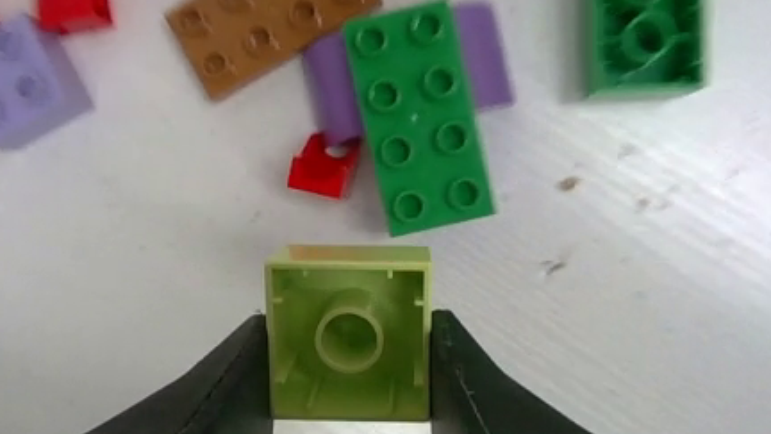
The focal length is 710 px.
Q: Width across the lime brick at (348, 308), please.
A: Roughly 2.9 centimeters
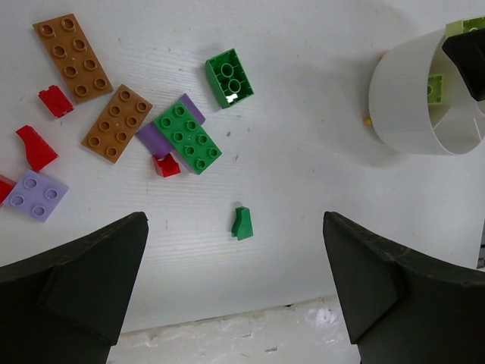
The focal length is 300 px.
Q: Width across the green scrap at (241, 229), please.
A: Roughly 2.1 centimeters
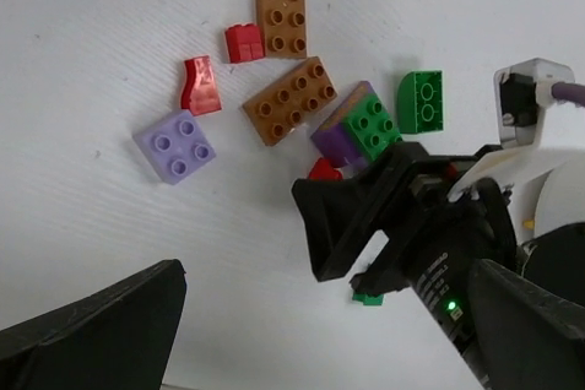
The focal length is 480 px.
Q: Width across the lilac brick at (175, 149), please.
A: Roughly 3.3 centimeters
